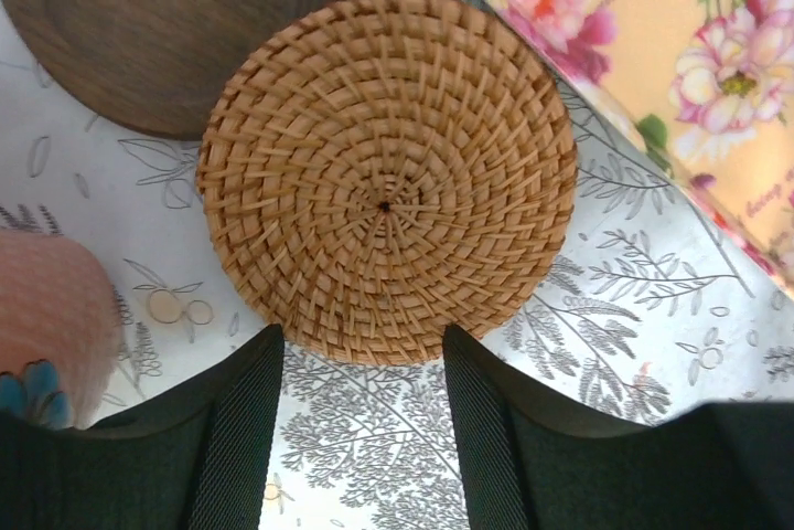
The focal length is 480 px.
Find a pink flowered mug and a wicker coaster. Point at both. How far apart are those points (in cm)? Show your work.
Pink flowered mug: at (11, 336), depth ≈ 8.7 cm
Wicker coaster: at (388, 162), depth ≈ 13.4 cm
Difference in the image plane ≈ 8.3 cm
Depth difference = 13.4 − 8.7 = 4.7 cm
Distance = √(difference in the image plane² + depth difference²) = √(8.3² + 4.7²) = 9.5 cm
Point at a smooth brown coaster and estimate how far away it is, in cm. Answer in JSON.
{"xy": [145, 55], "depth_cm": 12.4}
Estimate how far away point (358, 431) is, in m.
0.166
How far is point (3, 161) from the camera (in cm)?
13.5
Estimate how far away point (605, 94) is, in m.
0.136
